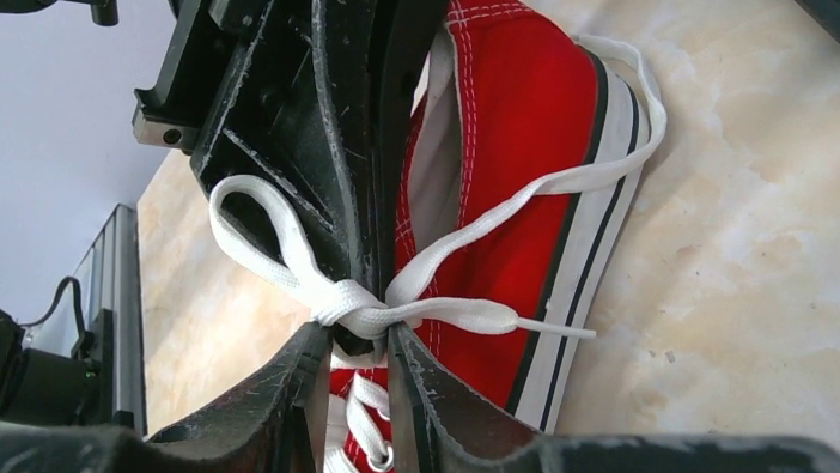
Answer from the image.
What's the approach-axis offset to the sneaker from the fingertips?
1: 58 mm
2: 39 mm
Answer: 1: 58 mm
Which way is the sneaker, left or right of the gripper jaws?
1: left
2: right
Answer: 2: right
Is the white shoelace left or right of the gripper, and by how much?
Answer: left: 3 mm
